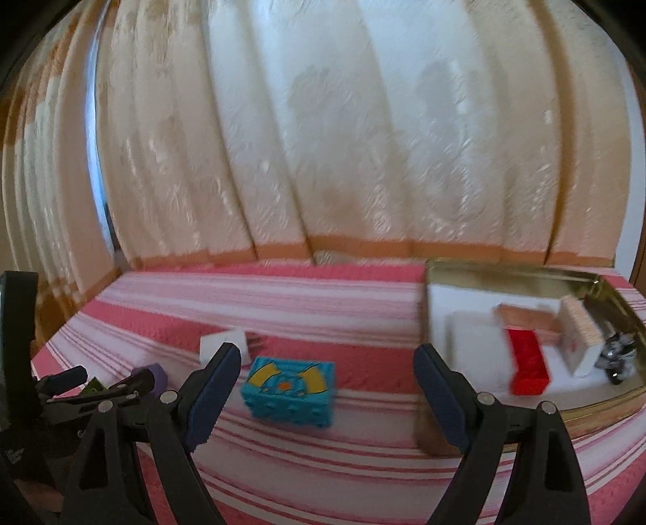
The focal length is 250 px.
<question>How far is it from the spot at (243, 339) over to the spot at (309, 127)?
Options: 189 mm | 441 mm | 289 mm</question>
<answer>289 mm</answer>
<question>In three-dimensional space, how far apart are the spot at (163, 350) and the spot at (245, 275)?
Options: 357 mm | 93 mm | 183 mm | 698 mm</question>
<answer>183 mm</answer>
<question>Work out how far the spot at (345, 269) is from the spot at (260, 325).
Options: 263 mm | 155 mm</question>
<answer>155 mm</answer>
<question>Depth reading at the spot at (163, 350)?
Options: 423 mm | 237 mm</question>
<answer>237 mm</answer>
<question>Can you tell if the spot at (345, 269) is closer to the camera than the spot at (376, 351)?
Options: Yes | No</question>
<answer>No</answer>
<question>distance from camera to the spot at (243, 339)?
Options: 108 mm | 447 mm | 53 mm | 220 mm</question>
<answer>220 mm</answer>
